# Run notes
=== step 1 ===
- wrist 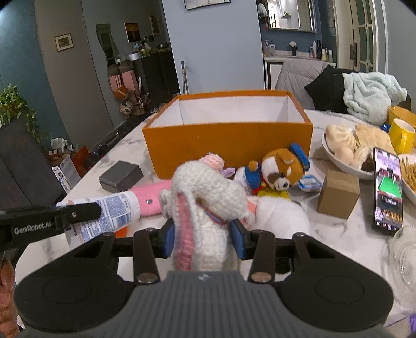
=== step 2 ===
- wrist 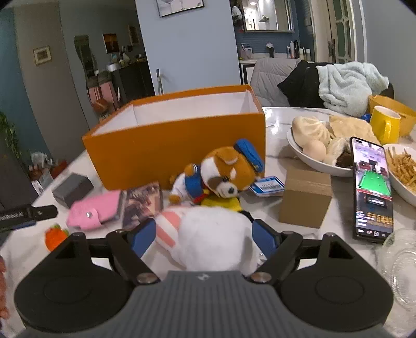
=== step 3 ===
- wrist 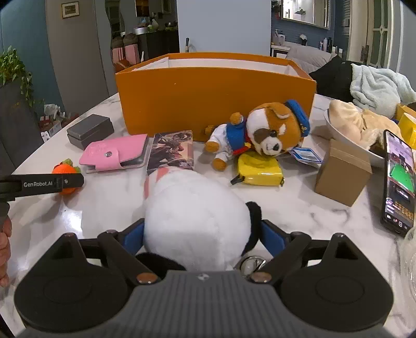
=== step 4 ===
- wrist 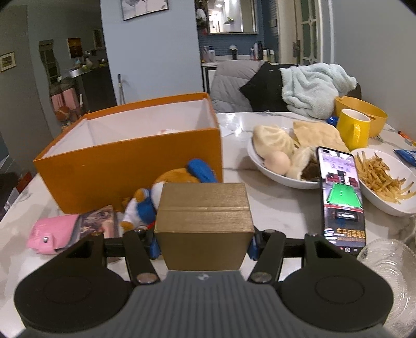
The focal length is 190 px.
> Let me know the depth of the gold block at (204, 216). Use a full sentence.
Seen from the camera, the gold block at (204, 216) lies at a depth of 10.5 centimeters.
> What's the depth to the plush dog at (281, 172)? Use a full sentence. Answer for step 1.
From the lens, the plush dog at (281, 172) is about 26.6 centimeters away.
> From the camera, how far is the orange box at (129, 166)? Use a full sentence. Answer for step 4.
Looking through the camera, the orange box at (129, 166) is about 23.6 centimeters away.
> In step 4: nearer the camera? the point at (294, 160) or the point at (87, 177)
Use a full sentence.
Between the point at (294, 160) and the point at (87, 177), the one closer to the camera is the point at (87, 177).
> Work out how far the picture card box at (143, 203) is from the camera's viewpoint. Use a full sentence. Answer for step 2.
Seen from the camera, the picture card box at (143, 203) lies at a depth of 27.2 centimeters.
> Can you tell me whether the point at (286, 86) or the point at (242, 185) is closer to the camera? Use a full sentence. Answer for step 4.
Weighing the point at (286, 86) against the point at (242, 185) for camera distance, the nearer is the point at (242, 185).
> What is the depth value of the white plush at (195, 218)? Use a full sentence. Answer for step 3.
The white plush at (195, 218) appears at a camera distance of 10.4 centimeters.
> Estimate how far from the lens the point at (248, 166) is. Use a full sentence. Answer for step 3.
In camera coordinates, the point at (248, 166) has a depth of 22.6 centimeters.
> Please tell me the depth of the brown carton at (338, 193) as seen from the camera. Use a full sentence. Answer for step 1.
From the lens, the brown carton at (338, 193) is about 23.6 centimeters away.
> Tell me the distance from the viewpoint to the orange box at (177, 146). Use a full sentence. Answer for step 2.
The orange box at (177, 146) sits 27.2 centimeters from the camera.
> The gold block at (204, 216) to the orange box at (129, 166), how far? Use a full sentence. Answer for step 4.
The vector from the gold block at (204, 216) to the orange box at (129, 166) has a length of 16.6 centimeters.
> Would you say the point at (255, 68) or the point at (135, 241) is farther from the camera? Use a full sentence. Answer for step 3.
Checking the point at (255, 68) against the point at (135, 241), the farther from the camera turns out to be the point at (255, 68).
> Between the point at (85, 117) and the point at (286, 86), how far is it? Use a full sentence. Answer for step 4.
The straight-line distance between the point at (286, 86) and the point at (85, 117) is 65.7 centimeters.
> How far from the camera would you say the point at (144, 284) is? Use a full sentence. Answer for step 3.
The distance from the camera to the point at (144, 284) is 5.3 centimeters.
